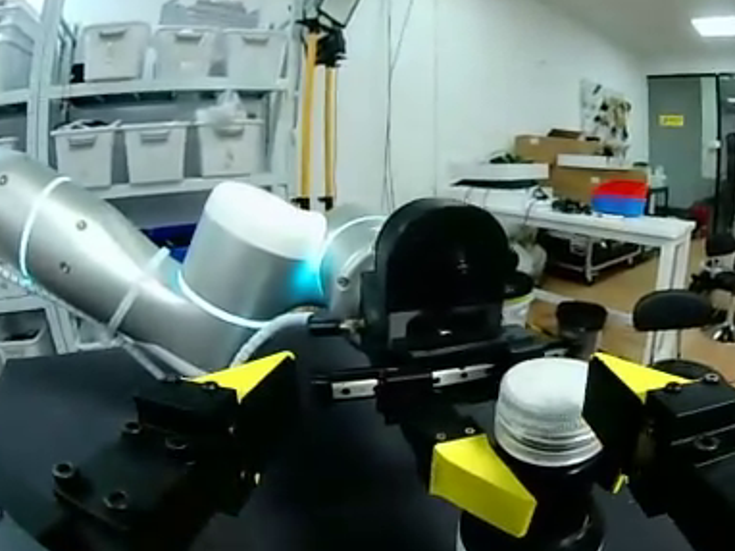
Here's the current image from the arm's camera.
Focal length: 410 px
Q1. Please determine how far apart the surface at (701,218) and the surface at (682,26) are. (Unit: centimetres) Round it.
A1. around 233 cm

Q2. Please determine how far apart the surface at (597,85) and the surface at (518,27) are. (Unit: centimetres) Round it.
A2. around 134 cm

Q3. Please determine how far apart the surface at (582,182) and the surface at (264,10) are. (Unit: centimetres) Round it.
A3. around 242 cm

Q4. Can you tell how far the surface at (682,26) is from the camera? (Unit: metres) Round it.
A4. around 2.60 m

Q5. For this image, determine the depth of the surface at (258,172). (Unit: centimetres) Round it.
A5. around 169 cm

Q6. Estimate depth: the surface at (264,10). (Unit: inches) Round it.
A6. around 74 in

